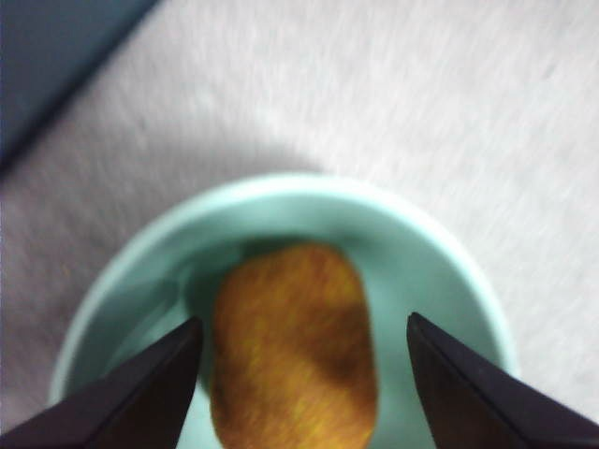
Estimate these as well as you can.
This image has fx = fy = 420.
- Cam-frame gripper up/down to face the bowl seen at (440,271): Up.
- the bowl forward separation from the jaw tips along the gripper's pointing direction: 0.009 metres.
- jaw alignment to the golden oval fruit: 0.004 metres to the left, then 0.003 metres down.
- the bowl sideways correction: 0.039 metres to the right.
